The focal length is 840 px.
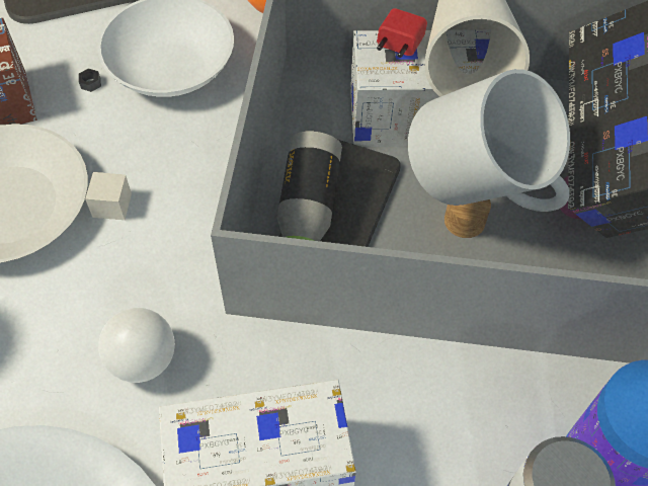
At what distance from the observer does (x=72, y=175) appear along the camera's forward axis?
73.8 cm

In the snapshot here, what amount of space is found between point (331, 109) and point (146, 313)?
0.284 metres

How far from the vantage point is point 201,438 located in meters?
0.550

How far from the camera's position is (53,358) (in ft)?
2.177

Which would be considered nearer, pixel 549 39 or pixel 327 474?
pixel 327 474

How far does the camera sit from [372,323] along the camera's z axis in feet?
2.188

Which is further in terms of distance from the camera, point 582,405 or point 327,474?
point 582,405

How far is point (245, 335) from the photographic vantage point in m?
0.676

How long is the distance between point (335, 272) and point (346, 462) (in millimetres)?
136

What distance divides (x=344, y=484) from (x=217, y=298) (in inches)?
8.02

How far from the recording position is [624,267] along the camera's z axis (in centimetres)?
71.1

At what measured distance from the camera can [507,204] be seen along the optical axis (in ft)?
2.441

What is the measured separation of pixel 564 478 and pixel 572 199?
0.251m

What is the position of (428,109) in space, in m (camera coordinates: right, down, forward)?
(0.081, -0.103, 0.649)

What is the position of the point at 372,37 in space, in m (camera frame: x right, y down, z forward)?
(0.042, -0.181, 0.740)

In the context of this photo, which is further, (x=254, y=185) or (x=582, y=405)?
(x=254, y=185)

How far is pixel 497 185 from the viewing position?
606mm
